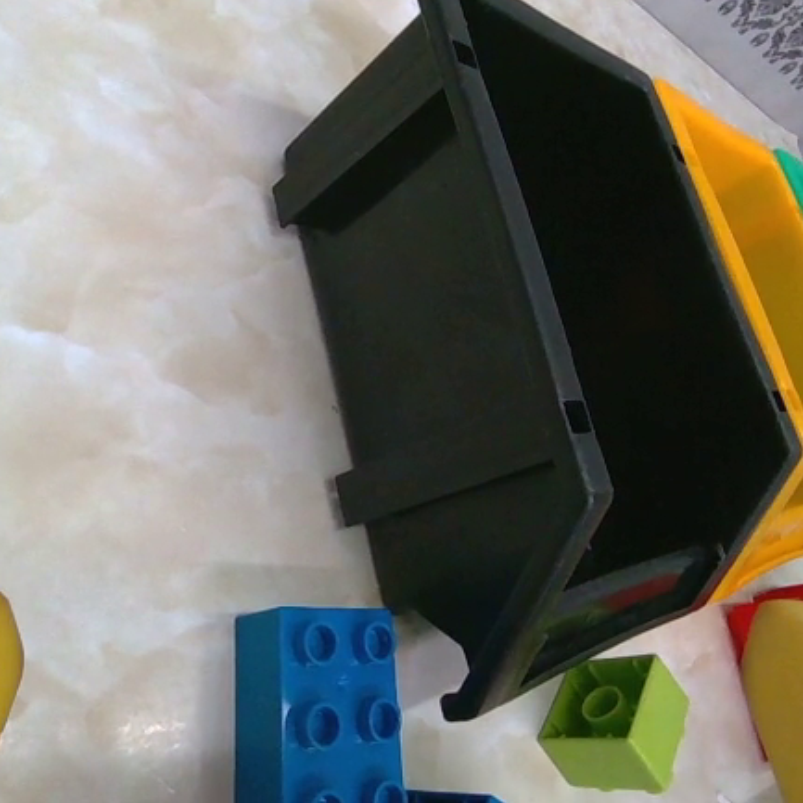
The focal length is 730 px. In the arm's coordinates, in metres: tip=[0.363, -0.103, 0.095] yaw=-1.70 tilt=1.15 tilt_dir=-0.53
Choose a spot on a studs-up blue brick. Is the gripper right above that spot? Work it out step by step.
Studs-up blue brick: pixel (316, 668)
Where the gripper would land: (119, 691)
Gap right in the image ≈ 0.033 m
Gap up in the image ≈ 0.006 m
Image right, in the arm's axes = (cos(yaw), sin(yaw)) = (cos(-1.70), sin(-1.70)) = (-0.129, -0.992)
Image up, in the arm's axes = (-sin(yaw), cos(yaw)) = (0.992, -0.129)
Move = gap right × image right + gap up × image up = 0.033 × (-0.129, -0.992) + 0.006 × (0.992, -0.129) = (0.002, -0.034) m
Target = tip + move = (0.363, -0.103) + (0.002, -0.034) = (0.365, -0.137) m
Distance to move = √(0.002² + (-0.034)²) = 0.034 m
Lined up (within 0.02 m)? 0.034 ≥ 0.02, so no
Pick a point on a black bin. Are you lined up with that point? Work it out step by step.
Black bin: pixel (570, 434)
Where the gripper would land: (119, 691)
Gap right in the image ≈ 0.048 m
Gap up in the image ≈ 0.045 m
Image right, in the arm's axes = (cos(yaw), sin(yaw)) = (cos(-1.70), sin(-1.70)) = (-0.129, -0.992)
Image up, in the arm's axes = (-sin(yaw), cos(yaw)) = (0.992, -0.129)
Move = gap right × image right + gap up × image up = 0.048 × (-0.129, -0.992) + 0.045 × (0.992, -0.129) = (0.038, -0.053) m
Target = tip + move = (0.363, -0.103) + (0.038, -0.053) = (0.401, -0.156) m
Distance to move = √(0.038² + (-0.053)²) = 0.065 m
Lined up (within 0.02 m)? 0.065 ≥ 0.02, so no
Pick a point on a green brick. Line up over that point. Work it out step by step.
Green brick: pixel (612, 731)
Where the gripper would land: (119, 691)
Gap right in the image ≈ 0.136 m
Gap up in the image ≈ 0.000 m
Image right, in the arm's axes = (cos(yaw), sin(yaw)) = (cos(-1.70), sin(-1.70)) = (-0.129, -0.992)
Image up, in the arm's axes = (-sin(yaw), cos(yaw)) = (0.992, -0.129)
Move = gap right × image right + gap up × image up = 0.136 × (-0.129, -0.992) + 0.000 × (0.992, -0.129) = (-0.018, -0.135) m
Target = tip + move = (0.363, -0.103) + (-0.018, -0.135) = (0.345, -0.238) m
Distance to move = √((-0.018)² + (-0.135)²) = 0.136 m
Lined up before moving (within 0.02 m)? 0.136 ≥ 0.02, so no
